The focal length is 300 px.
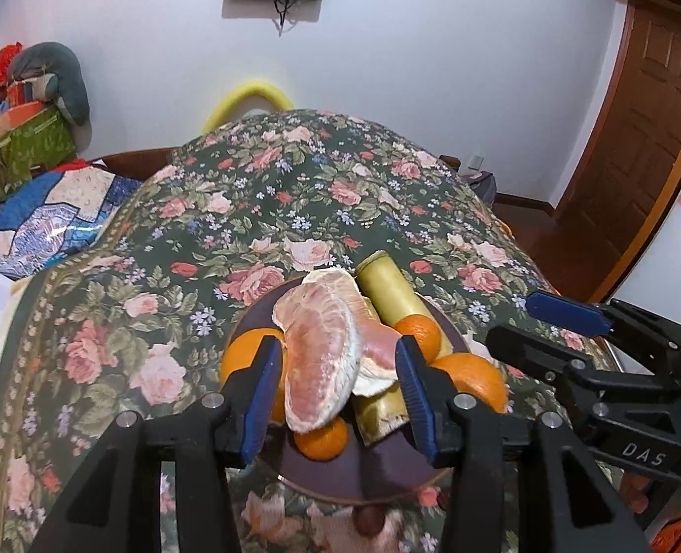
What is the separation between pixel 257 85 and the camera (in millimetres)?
1094

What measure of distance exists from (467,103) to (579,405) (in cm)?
167.2

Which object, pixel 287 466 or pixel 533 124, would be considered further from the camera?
pixel 533 124

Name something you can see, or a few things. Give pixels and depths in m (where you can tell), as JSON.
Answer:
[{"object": "dark round plate", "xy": [389, 480], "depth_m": 0.163}, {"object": "floral cloth", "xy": [291, 205], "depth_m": 0.395}, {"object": "large orange", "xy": [475, 378], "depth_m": 0.167}, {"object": "wooden door", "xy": [646, 145]}, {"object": "small dark red fruit", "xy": [370, 523], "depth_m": 0.133}]

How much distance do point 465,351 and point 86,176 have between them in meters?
0.967

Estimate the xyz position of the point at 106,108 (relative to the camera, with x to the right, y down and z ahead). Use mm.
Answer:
(-1126, -795, 957)

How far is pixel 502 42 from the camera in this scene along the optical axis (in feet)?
3.415

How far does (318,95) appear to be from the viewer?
1.205 meters

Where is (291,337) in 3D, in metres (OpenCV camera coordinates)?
(-0.029, 0.036, 0.176)

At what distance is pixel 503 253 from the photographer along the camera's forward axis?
398mm

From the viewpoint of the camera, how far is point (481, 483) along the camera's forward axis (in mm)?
48

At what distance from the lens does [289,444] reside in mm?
173

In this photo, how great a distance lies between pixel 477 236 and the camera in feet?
1.349

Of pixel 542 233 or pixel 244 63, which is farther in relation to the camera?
pixel 542 233

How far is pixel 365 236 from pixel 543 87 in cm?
180.8

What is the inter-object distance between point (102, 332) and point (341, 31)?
1375 millimetres

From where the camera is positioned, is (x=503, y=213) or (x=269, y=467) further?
(x=503, y=213)

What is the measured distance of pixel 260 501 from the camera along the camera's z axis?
0.474 ft
